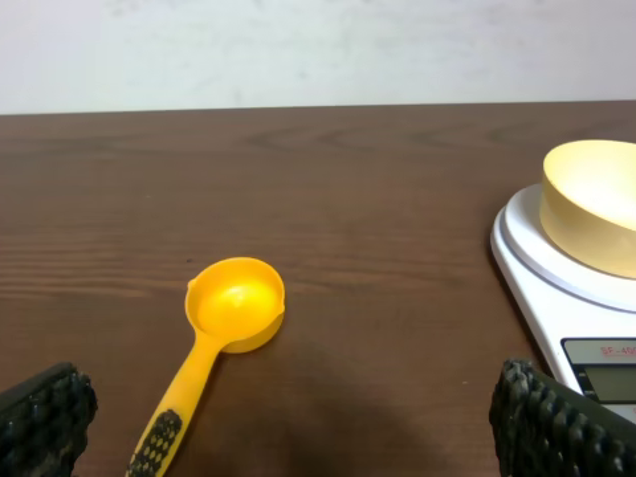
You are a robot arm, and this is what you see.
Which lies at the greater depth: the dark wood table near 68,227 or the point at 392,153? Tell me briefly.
the point at 392,153

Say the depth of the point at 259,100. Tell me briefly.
Looks like 58.4 centimetres.

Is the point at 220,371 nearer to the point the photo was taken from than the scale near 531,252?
yes

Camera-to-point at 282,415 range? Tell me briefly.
24.5 centimetres.

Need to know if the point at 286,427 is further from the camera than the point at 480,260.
no

